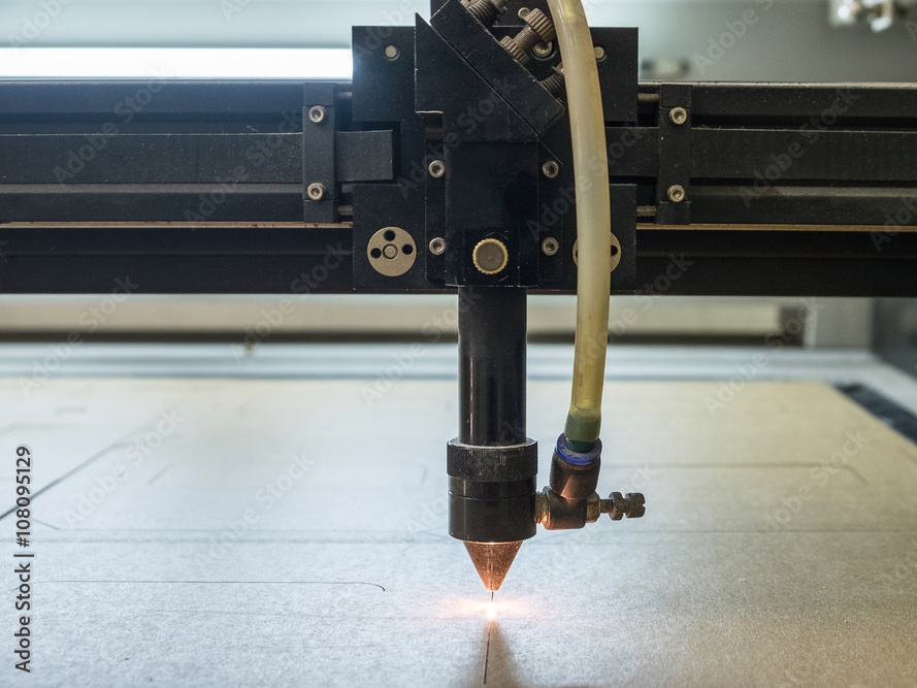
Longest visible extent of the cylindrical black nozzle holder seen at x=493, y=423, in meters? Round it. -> 0.08 meters
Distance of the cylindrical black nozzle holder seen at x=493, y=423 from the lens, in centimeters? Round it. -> 36 centimeters
